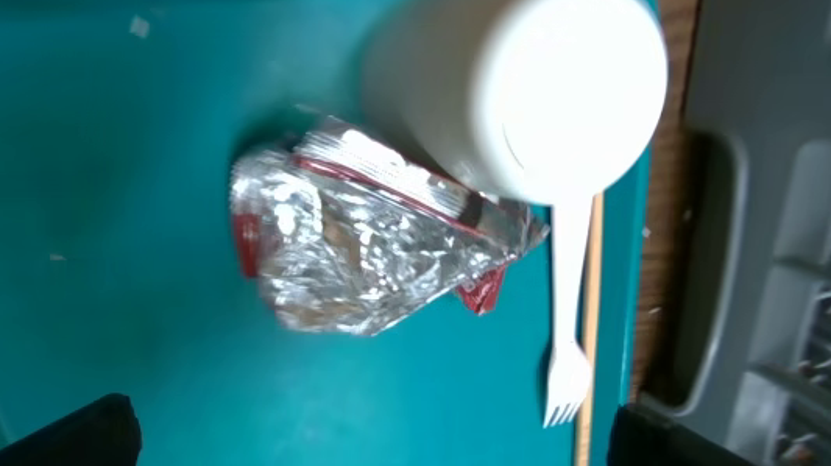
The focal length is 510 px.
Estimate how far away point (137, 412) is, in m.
0.219
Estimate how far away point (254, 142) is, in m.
0.193
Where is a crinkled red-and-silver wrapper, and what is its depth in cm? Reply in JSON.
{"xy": [365, 234], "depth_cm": 17.1}
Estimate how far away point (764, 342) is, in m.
0.223
